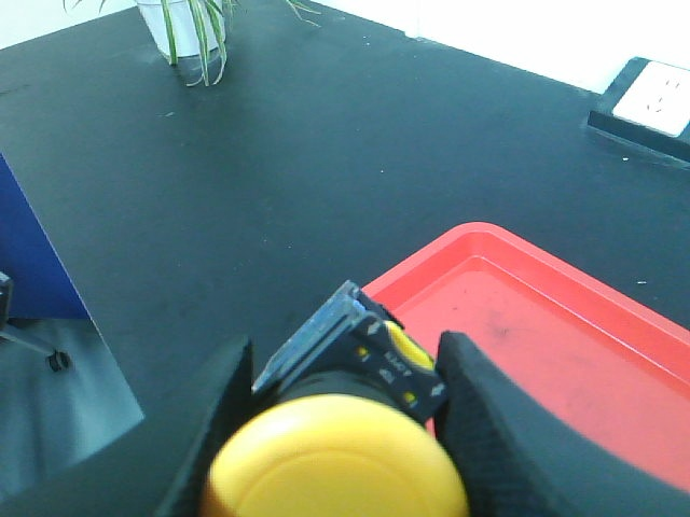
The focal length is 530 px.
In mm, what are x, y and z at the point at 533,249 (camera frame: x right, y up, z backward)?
(181, -5, -522)

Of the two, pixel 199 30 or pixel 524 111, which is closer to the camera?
pixel 524 111

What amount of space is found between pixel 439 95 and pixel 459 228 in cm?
35.9

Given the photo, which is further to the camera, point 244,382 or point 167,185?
point 167,185

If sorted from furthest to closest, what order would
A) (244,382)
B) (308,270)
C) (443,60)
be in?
(443,60), (308,270), (244,382)

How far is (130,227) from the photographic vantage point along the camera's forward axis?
67.5 centimetres

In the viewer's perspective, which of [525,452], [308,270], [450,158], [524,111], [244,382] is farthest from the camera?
[524,111]

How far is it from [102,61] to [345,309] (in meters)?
1.174

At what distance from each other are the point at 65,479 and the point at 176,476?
0.015 metres

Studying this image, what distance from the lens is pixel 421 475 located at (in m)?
0.080

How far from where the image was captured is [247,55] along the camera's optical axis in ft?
3.453

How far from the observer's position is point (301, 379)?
0.111 meters

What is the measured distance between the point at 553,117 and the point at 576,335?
392mm

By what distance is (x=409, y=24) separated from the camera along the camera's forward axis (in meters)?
1.035

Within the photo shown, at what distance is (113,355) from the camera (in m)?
0.525

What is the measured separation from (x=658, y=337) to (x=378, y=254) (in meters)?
0.269

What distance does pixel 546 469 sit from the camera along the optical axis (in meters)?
0.069

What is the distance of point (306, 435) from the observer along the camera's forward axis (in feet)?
0.263

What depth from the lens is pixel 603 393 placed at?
43.2 centimetres

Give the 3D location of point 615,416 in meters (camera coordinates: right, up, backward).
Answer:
(0.206, -0.132, -0.417)

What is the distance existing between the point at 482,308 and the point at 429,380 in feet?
1.362

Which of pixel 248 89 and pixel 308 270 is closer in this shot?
pixel 308 270

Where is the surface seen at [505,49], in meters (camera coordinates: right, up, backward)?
(0.262, 0.321, -0.887)
